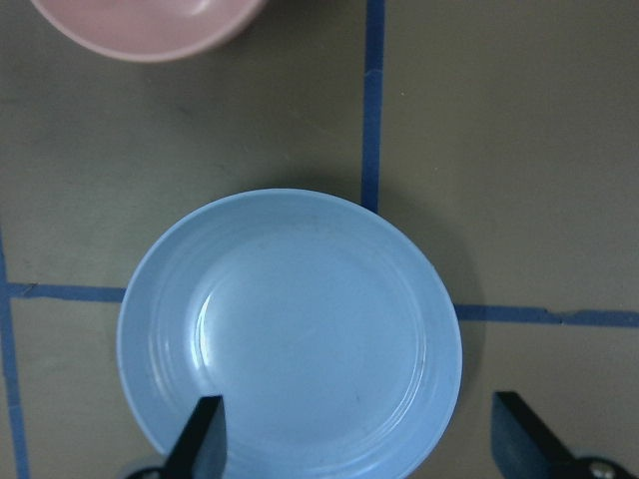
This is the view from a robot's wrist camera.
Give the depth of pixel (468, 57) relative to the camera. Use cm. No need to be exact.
25 centimeters
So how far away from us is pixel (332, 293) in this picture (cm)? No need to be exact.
28 centimeters
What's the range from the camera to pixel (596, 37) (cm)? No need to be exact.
24 centimeters
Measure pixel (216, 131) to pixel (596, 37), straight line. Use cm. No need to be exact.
21 centimeters
